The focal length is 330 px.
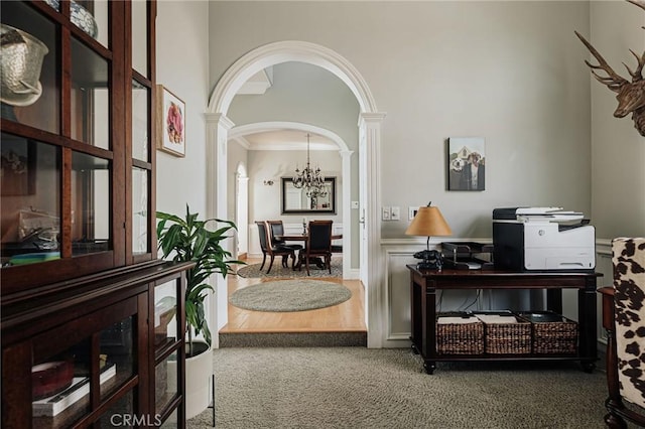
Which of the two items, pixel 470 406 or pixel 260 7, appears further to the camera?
pixel 260 7

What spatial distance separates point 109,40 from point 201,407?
1.77 meters

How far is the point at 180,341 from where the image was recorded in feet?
4.78

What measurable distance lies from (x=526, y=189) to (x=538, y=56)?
3.78ft

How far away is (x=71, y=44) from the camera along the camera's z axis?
2.91ft

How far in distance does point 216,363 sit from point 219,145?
71.1 inches

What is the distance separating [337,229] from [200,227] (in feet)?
20.8

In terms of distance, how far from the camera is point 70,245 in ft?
2.87

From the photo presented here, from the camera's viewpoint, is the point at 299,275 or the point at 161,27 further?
the point at 299,275

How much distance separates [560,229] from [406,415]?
1.65 m

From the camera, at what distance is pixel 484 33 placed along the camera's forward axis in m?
2.88

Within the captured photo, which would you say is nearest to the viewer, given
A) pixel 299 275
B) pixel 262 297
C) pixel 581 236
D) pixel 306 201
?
pixel 581 236

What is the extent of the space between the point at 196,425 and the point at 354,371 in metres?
1.10

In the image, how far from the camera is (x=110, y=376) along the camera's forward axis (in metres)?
1.00

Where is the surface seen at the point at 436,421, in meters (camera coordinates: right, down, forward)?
(0.63, 1.15, 1.84)

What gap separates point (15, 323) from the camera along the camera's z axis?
631mm

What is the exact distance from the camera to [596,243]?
9.02 ft

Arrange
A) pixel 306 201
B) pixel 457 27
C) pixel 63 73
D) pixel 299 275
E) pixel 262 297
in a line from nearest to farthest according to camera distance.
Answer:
pixel 63 73
pixel 457 27
pixel 262 297
pixel 299 275
pixel 306 201

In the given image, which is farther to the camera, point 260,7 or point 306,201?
point 306,201

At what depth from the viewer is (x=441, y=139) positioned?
2.86m

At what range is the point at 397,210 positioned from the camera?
2.85 meters

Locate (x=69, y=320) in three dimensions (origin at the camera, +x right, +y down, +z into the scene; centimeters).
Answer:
(-60, 25, 79)

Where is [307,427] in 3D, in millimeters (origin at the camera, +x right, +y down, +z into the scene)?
(-79, 1149, 1793)
